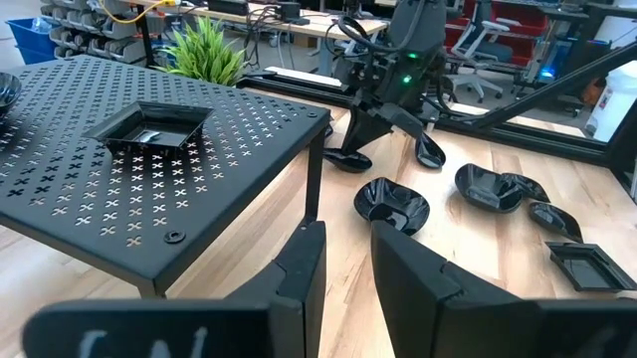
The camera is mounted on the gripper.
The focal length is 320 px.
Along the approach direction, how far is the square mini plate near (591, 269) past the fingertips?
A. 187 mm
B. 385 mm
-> A
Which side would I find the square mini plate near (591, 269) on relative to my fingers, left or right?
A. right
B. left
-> A
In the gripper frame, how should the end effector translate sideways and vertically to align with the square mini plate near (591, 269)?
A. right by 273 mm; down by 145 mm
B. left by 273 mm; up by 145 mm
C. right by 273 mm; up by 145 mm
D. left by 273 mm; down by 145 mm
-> A
